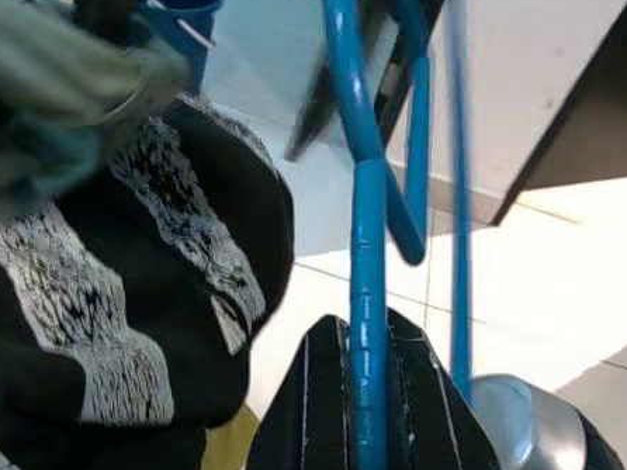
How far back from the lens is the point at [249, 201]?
28.4 centimetres
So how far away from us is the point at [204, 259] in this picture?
25.7 centimetres
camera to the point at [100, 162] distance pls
22.1 centimetres
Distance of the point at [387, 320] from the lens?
8.6 centimetres
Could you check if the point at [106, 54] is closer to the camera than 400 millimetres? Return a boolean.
true
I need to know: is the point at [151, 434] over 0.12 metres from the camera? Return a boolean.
true
